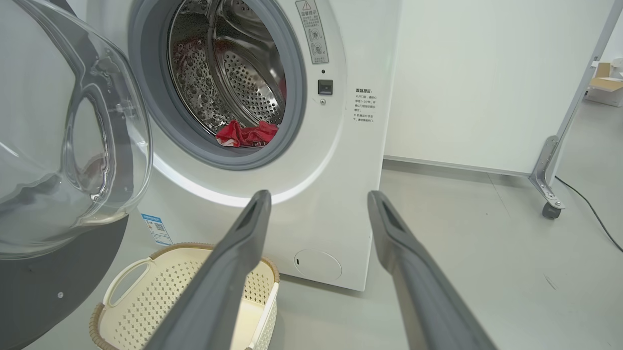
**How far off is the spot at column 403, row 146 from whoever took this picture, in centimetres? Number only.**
97

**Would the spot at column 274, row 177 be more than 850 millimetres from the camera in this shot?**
no

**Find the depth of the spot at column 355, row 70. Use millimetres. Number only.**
313

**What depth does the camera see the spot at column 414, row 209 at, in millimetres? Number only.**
831

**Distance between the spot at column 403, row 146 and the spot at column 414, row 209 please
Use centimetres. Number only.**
27

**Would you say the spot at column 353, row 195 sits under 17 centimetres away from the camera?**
no

